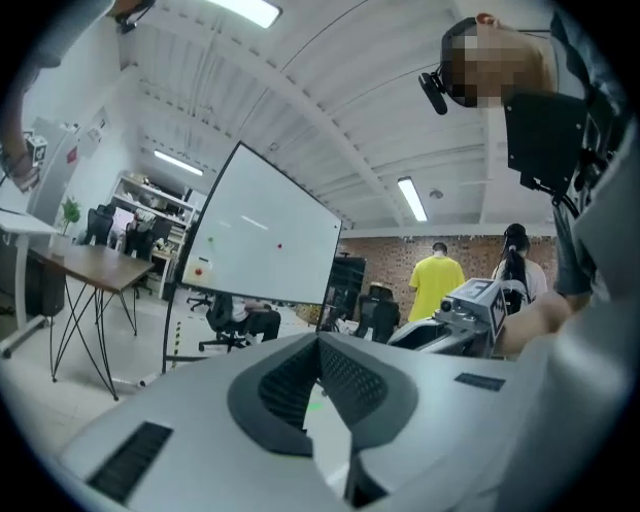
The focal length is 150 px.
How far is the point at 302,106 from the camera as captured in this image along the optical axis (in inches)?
57.37

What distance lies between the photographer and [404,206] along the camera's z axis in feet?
11.099

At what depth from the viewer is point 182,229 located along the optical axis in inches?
125.18

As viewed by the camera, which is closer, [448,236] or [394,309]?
[394,309]

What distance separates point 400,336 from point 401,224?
415.5 centimetres

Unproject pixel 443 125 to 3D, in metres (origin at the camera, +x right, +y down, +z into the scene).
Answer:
(1.591, -1.654, 1.286)

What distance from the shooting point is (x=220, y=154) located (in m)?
2.844

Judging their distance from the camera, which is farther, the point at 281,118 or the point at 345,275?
the point at 345,275

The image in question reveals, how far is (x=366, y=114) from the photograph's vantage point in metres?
1.554

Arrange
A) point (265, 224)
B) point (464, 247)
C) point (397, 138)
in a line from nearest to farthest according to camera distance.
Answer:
point (265, 224) → point (397, 138) → point (464, 247)

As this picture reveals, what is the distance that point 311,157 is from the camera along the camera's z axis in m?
2.619

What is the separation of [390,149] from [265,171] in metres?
2.074

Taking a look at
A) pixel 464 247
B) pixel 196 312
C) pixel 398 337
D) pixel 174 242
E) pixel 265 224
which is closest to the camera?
pixel 398 337

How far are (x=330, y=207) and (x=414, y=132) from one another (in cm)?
306.1

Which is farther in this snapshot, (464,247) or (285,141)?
(464,247)

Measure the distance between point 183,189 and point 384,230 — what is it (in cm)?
722.7

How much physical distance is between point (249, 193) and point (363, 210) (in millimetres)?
3693

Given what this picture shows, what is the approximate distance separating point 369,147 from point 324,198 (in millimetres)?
2049

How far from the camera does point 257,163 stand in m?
0.976

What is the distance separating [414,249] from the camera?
344.2 centimetres

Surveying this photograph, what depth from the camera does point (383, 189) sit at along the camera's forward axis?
286.2 cm

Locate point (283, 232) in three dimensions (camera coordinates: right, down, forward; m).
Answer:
(-0.288, -0.189, 1.212)

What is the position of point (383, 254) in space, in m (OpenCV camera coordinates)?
(1.706, -0.020, 3.988)
